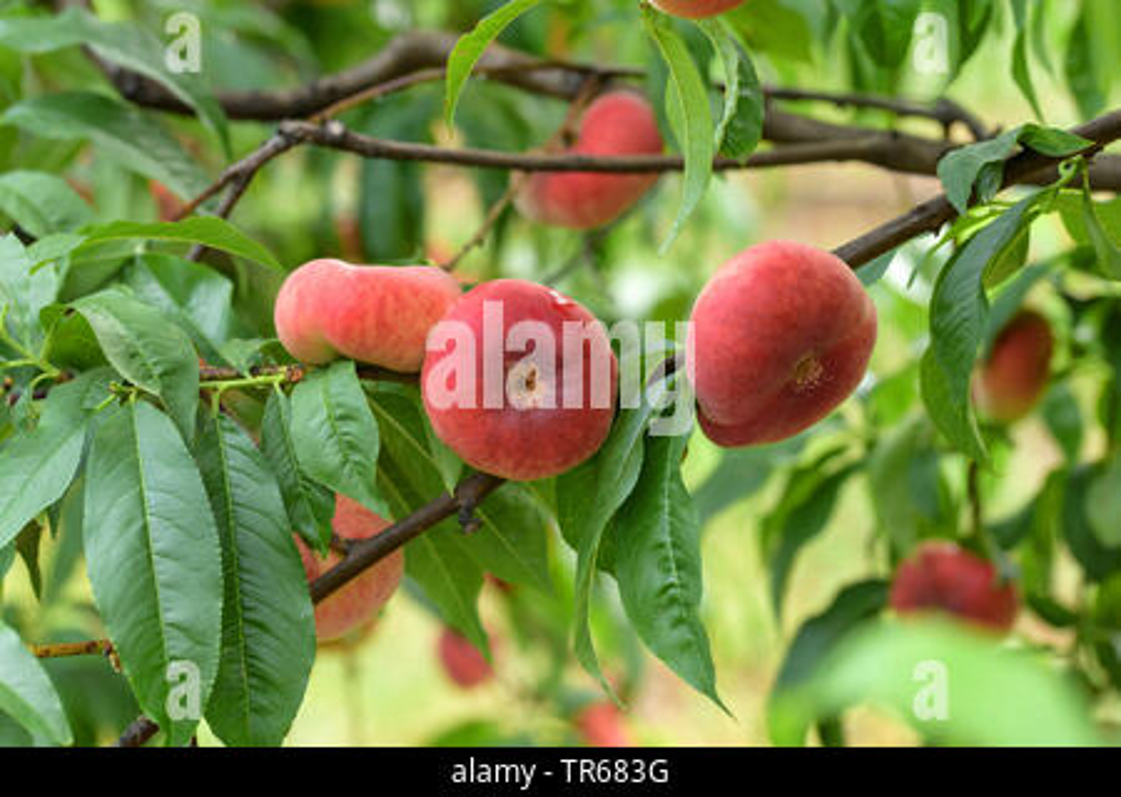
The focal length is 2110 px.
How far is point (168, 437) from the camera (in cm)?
59.9
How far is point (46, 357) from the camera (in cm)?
64.4
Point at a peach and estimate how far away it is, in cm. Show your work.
Location: (778, 342)
Opposite edges: (713, 442), (830, 255)
Apparent size = sqrt((830 - 713)**2 + (442 - 255)**2) = 221 px
Actual size ~ 6.3 cm
Distance from the camera = focal length * actual size / apparent size = 2110 * 6.3 / 221 = 60.1 cm
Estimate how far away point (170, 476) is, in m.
0.59
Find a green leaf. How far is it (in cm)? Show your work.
Location: (155, 564)
Opposite edges: (130, 404), (183, 743)
Apparent size = sqrt((183 - 130)**2 + (743 - 404)**2) = 343 px
Actual size ~ 9.4 cm
Distance from the camera = focal length * actual size / apparent size = 2110 * 9.4 / 343 = 57.8 cm
